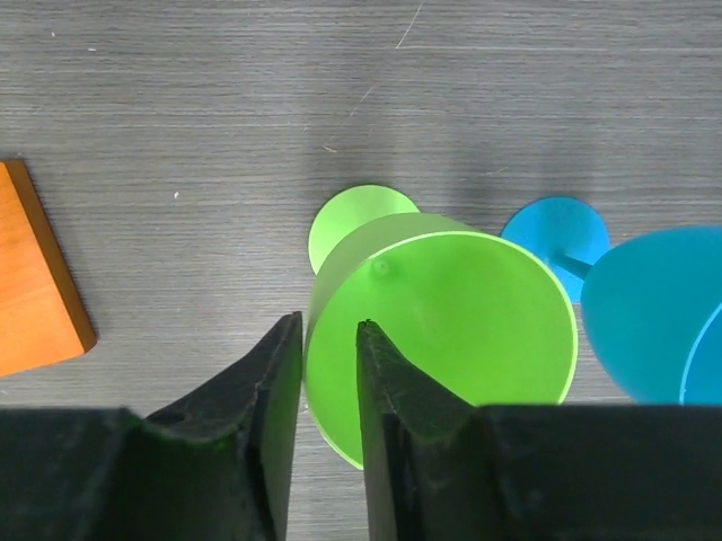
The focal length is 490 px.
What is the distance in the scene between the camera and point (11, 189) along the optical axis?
0.26 m

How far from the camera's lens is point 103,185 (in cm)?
28.3

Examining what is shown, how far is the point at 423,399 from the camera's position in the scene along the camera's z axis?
8.5 centimetres

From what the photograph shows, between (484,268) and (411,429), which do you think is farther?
(484,268)

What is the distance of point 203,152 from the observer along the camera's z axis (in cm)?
28.4

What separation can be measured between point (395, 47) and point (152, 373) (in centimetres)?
25.4

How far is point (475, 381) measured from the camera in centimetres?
18.2

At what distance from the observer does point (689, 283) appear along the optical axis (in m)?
0.17

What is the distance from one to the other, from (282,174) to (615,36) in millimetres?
210

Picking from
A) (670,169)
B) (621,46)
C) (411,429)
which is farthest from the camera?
(670,169)

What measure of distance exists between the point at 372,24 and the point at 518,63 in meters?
0.09

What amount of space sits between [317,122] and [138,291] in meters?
0.15

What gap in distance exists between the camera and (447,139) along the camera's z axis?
29.6cm

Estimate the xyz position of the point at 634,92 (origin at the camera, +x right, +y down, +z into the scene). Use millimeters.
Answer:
(163, -106, 299)

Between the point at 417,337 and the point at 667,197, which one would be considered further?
the point at 667,197

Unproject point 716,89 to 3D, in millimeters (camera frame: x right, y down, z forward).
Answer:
(214, -109, 303)

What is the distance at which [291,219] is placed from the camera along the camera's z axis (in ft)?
0.98

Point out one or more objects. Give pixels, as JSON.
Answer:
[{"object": "green glass", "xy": [452, 311]}]
